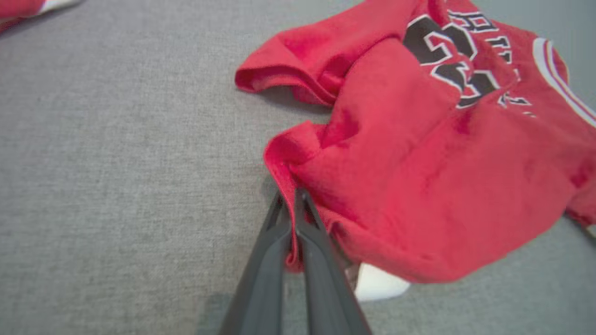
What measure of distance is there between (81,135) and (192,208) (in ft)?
0.225

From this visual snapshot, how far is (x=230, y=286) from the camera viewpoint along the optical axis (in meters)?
0.093

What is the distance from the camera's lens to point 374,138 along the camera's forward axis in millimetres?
111

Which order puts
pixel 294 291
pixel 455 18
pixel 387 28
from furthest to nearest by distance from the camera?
pixel 455 18 > pixel 387 28 > pixel 294 291

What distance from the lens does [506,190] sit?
5.38 inches

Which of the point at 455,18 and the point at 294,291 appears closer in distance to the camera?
the point at 294,291

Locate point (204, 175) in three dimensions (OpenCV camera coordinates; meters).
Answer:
(-0.045, 0.007, 0.113)

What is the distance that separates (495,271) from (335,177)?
111 mm

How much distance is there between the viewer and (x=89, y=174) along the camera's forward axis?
102 mm

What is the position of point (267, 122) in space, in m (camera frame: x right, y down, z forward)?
(-0.017, -0.023, 0.136)

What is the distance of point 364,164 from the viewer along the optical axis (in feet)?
0.348

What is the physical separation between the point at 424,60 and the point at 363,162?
0.117 metres

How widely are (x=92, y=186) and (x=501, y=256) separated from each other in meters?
0.205

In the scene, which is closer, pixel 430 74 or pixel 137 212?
pixel 137 212

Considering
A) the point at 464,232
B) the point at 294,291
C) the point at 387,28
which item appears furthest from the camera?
the point at 387,28

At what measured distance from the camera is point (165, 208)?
0.102 meters

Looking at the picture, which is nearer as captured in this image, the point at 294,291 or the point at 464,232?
the point at 294,291

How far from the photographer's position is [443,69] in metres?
0.162

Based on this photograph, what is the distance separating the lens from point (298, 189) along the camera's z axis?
0.325 ft

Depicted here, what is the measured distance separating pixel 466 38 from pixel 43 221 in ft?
0.977

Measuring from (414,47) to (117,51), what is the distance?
0.207 m

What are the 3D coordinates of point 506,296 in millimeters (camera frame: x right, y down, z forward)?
(114, 74, 119)

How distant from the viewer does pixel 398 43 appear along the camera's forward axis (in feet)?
0.488
